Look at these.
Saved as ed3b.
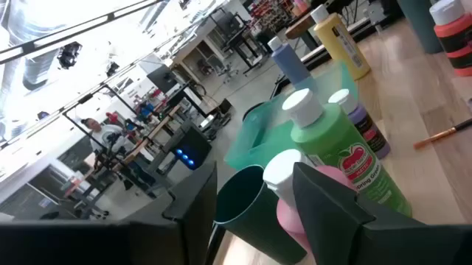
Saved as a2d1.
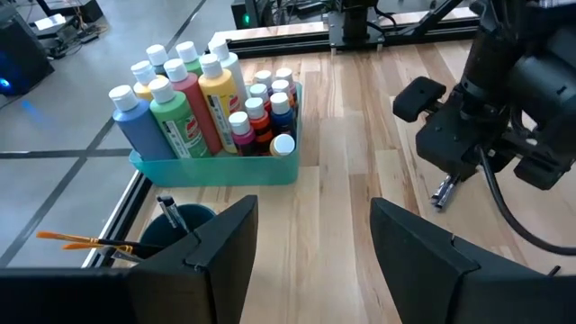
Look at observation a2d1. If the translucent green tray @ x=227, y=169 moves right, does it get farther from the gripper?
No
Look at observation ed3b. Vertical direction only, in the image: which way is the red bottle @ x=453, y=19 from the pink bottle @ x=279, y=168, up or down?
up
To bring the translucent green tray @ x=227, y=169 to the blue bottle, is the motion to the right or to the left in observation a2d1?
left
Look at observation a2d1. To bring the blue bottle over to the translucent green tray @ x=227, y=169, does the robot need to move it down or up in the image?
down
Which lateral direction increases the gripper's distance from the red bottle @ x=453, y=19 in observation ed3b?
left
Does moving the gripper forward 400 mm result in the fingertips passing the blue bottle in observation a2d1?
Yes
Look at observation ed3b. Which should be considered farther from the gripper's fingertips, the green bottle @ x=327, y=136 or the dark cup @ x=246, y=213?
dark cup
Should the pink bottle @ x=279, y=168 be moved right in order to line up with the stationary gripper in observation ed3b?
No
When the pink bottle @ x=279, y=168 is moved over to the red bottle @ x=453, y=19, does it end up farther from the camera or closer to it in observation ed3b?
farther
